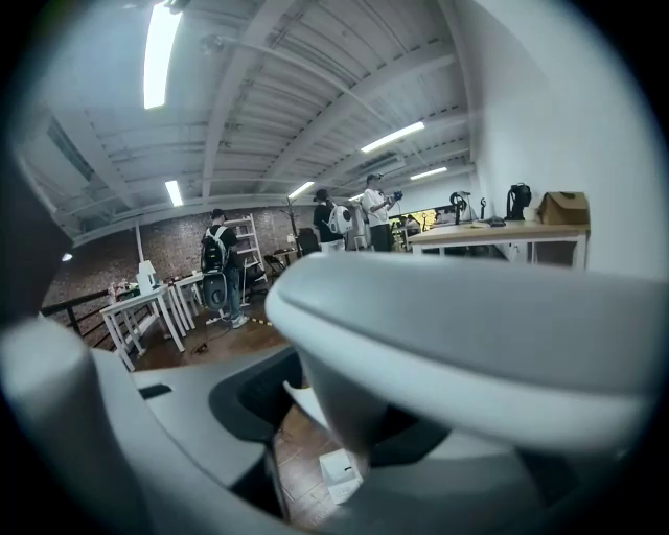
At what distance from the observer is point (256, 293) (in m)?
2.829

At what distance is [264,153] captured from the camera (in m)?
2.863

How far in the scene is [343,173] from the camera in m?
4.658

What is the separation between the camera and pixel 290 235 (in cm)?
353.0

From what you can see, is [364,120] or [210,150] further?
[364,120]

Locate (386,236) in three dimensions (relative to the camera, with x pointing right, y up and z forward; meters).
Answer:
(0.863, 0.469, 2.462)

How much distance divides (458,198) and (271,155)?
3.715 m

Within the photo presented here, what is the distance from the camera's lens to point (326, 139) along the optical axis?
9.579 ft

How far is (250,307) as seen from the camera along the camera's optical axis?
2441mm

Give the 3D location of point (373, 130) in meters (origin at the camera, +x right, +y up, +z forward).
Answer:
(0.887, 2.969, 2.761)

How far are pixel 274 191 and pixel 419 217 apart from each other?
4938 millimetres

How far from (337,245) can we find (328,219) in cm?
41.1

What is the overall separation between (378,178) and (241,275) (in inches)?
117.24

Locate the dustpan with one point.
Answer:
[342, 475]

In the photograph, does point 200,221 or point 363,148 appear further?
point 200,221

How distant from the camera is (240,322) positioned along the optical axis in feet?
6.079

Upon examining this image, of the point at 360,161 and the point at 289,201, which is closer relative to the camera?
the point at 289,201

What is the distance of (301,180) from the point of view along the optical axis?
4.462 meters
